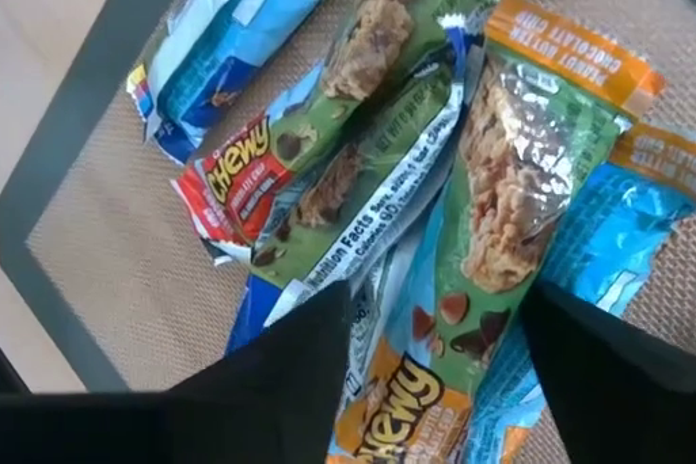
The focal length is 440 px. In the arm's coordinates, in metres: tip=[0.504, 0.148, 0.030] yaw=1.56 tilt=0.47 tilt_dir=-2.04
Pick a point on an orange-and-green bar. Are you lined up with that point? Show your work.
Orange-and-green bar: at (422, 362)
Where the gripper would land: (436, 296)
Offset right in the image ~ 0.000 m
Offset up in the image ~ -0.015 m
Image right, in the arm's axes = (cos(yaw), sin(yaw)) = (cos(1.56), sin(1.56)) = (0.011, 1.000)
Image up, in the arm's axes = (-sin(yaw), cos(yaw)) = (-1.000, 0.011)
Move = offset right * image right + offset up * image up = 0.000 * (0.011, 1.000) + (-0.015) * (-1.000, 0.011) = (0.015, 0.000) m
Target = tip + move = (0.504, 0.148) + (0.015, 0.000) = (0.519, 0.148) m
Length of the move = sqrt(0.015**2 + 0.000**2) = 0.015 m
Lined up (within 0.02 m)? 0.015 < 0.02, so yes
